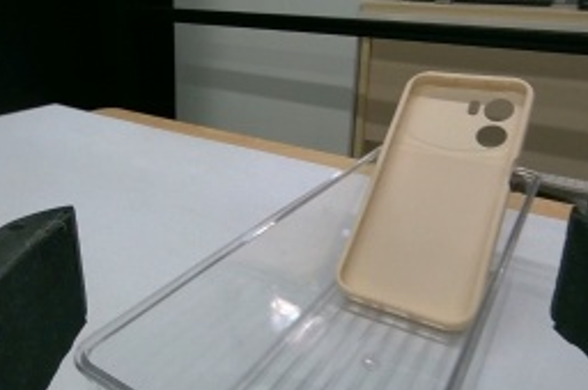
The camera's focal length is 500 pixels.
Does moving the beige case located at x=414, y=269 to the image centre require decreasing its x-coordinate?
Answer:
Yes
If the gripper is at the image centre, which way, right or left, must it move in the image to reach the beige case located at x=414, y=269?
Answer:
Right
